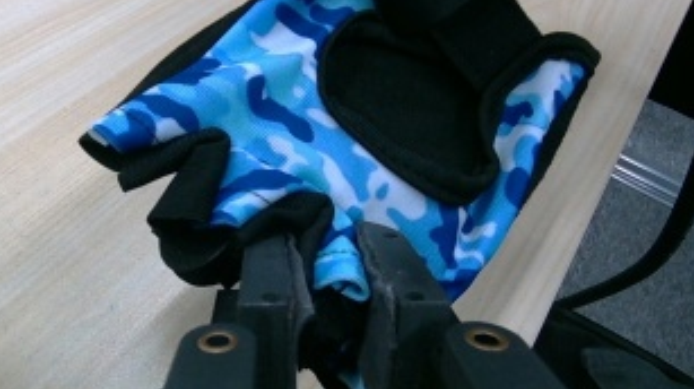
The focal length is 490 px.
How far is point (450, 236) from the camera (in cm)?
10.5
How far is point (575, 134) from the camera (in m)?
0.219
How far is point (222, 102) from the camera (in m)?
0.089
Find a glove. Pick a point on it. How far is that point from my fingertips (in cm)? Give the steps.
Where the fingertips would meet: pixel (327, 256), depth ≈ 11.2 cm
Glove: pixel (331, 116), depth ≈ 9.9 cm
Forward = object depth - fingertip depth = 9.9 - 11.2 = -1.3 cm
Right of the fingertips ≈ 0.0 cm
Down from the fingertips ≈ -2.9 cm
Distance = sqrt(forward^2 + right^2 + down^2) = sqrt((-1.3)^2 + 0.0^2 + (-2.9)^2) = 3.2 cm
